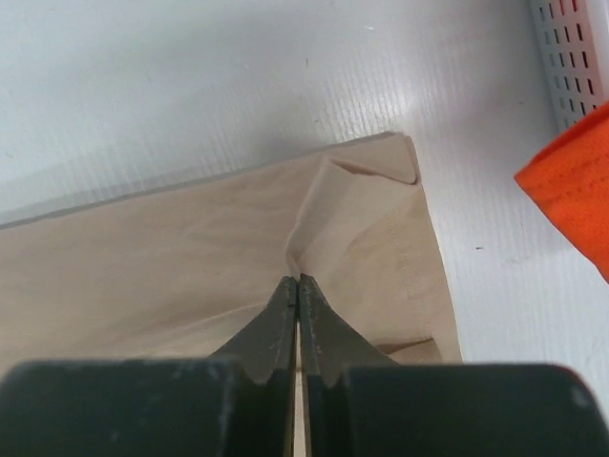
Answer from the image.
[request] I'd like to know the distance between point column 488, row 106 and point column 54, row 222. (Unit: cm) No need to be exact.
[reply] 25 centimetres
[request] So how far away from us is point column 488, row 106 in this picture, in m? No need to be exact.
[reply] Maybe 0.22 metres.
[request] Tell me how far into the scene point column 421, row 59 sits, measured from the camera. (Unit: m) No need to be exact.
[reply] Maybe 0.21 metres.
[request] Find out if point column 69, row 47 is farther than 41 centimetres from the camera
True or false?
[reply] false
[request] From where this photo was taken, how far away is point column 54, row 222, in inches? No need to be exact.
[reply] 9 inches.
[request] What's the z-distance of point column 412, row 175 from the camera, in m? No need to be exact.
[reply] Depth: 0.23 metres.
